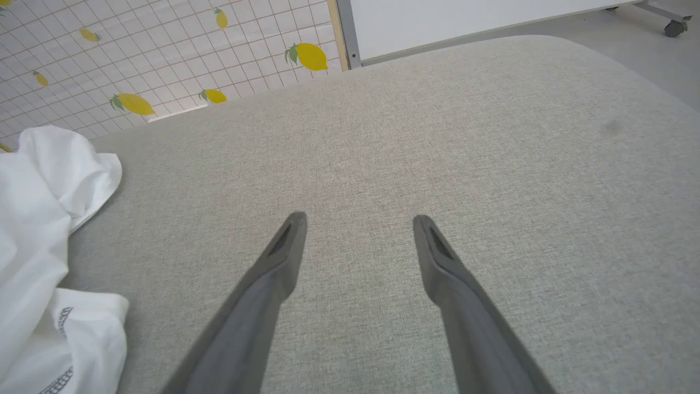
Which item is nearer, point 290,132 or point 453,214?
point 453,214

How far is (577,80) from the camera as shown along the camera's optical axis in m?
0.282

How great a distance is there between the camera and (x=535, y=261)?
170mm

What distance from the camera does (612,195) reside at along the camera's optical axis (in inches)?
7.52

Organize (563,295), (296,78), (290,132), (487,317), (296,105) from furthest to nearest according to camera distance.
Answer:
1. (296,78)
2. (296,105)
3. (290,132)
4. (563,295)
5. (487,317)

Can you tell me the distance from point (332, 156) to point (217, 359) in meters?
0.209

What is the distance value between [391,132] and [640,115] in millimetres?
234

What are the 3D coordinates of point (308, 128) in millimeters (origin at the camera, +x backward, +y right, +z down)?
(-290, -46, -73)

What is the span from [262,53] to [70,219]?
693mm

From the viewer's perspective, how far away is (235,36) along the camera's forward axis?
731 millimetres

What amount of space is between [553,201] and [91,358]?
32.8cm

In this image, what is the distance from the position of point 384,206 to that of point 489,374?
0.518ft

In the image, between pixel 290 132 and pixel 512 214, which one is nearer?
pixel 512 214

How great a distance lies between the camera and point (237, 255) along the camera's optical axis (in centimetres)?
20.2

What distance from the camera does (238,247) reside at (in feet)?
0.677

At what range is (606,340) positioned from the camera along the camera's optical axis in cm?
14.2

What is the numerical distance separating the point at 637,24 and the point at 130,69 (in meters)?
1.768

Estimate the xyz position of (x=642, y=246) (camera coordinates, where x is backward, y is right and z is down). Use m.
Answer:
(-0.167, 0.190, 0.033)

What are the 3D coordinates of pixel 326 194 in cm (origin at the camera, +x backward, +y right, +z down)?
(-22.4, -2.0, -0.2)

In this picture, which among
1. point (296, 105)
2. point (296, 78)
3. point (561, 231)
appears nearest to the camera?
point (561, 231)

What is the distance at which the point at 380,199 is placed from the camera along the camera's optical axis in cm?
21.4

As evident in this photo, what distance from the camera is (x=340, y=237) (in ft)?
0.648

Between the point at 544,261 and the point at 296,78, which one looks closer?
the point at 544,261
